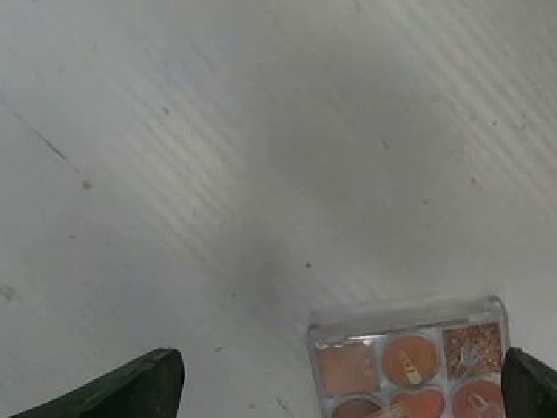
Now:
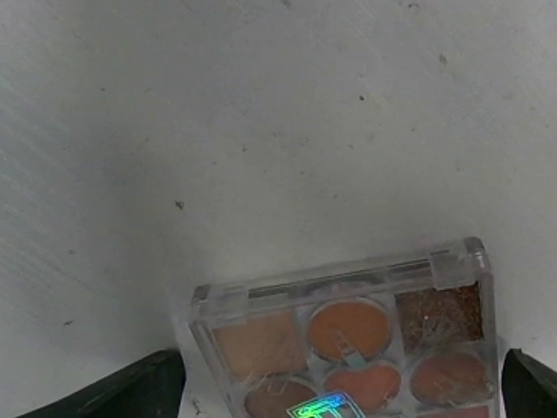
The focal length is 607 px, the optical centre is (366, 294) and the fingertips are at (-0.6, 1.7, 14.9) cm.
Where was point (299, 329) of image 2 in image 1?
[376, 356]
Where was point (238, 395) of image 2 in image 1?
[327, 411]
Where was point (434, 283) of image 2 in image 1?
[468, 323]
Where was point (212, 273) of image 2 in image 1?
[320, 315]
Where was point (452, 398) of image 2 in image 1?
out of view
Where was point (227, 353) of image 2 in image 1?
[325, 376]
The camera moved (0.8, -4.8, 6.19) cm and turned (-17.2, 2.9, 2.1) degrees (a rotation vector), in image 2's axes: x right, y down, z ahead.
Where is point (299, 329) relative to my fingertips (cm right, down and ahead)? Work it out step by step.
Match in image 1: (376, 356)
Lens distortion: small
Corrected for the turn = (376, 356) rotated by (17.2, -2.9, -2.1) degrees = (344, 172)
Disparity in y = 172 - 329 = -157 px
Pixels from centre = 172 - 294 = -122 px
Depth = (focal length · move down - pixels from centre · move ahead) / disparity = (607 · (-4.8) - (-122) · 6.19) / (-157) = (-2913.6 - (-755.18)) / (-157) = -2158.42 / (-157) = 13.7 cm
Right of the camera = (x - centre x) · depth / focal length = (299 - 366) · 13.7 / 607 = -1.5 cm
Down from the camera = (y - centre y) · depth / focal length = (329 - 294) · 13.7 / 607 = 0.8 cm
Offset = (right, down, depth) - fingertips = (-1.5, 0.8, 13.7) - (-0.6, 1.7, 14.9) = (-0.9, -0.9, -1.2) cm
Between the fingers? maybe
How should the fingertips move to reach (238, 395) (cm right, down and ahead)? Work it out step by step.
Match in image 1: (327, 411)
Lens distortion: small
Corrected for the turn = (327, 411) rotated by (17.2, -2.9, -2.1) degrees = (297, 229)
Disparity in y = 229 - 395 = -166 px
Pixels from centre = 229 - 294 = -65 px
Depth = (focal length · move down - pixels from centre · move ahead) / disparity = (607 · (-4.8) - (-65) · 6.19) / (-166) = (-2913.6 - (-402.35)) / (-166) = -2511.25 / (-166) = 15.1 cm
Right of the camera = (x - centre x) · depth / focal length = (238 - 366) · 15.1 / 607 = -3.2 cm
Down from the camera = (y - centre y) · depth / focal length = (395 - 294) · 15.1 / 607 = 2.5 cm
Offset = (right, down, depth) - fingertips = (-3.2, 2.5, 15.1) - (-0.6, 1.7, 14.9) = (-2.6, 0.8, 0.2) cm
Between the fingers? maybe
